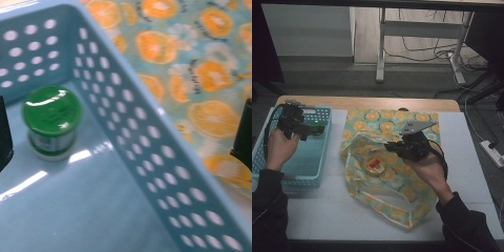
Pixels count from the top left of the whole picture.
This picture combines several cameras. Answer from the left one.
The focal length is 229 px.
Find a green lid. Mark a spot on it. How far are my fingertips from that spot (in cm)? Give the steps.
Where the fingertips would meet: pixel (117, 116), depth ≈ 10.8 cm
Green lid: pixel (52, 122), depth ≈ 15.1 cm
Forward = object depth - fingertip depth = 15.1 - 10.8 = 4.3 cm
Right of the fingertips ≈ -4.1 cm
Down from the fingertips ≈ 0.2 cm
Distance = √(forward² + right² + down²) = √(4.3² + (-4.1)² + 0.2²) = 5.9 cm
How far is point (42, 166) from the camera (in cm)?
19.1
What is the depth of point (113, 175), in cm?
19.8
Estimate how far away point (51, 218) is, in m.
0.176
